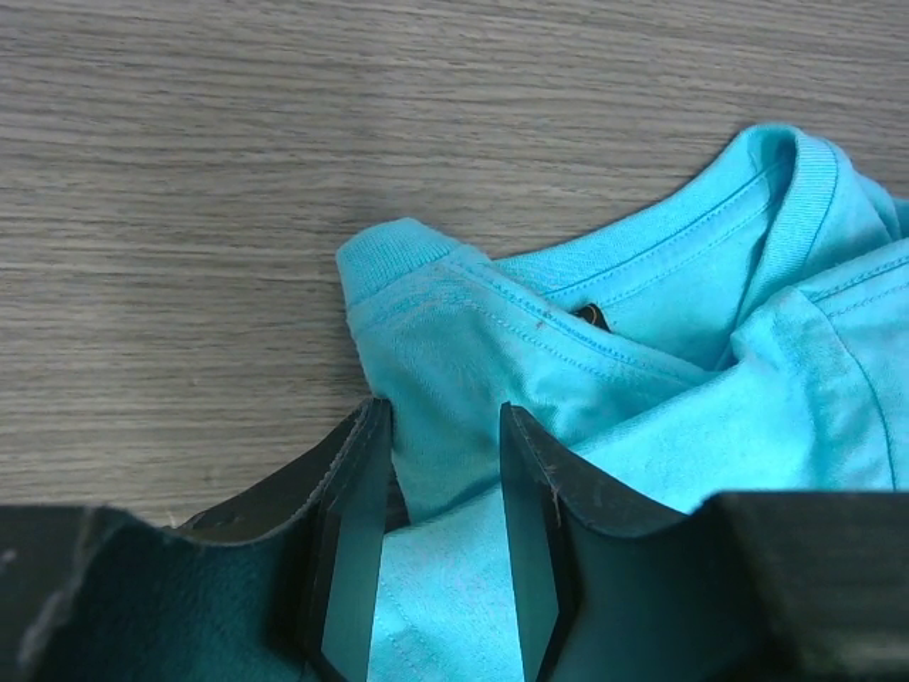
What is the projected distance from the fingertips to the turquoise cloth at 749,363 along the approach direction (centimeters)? ~2.1 centimeters
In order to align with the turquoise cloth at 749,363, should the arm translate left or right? right
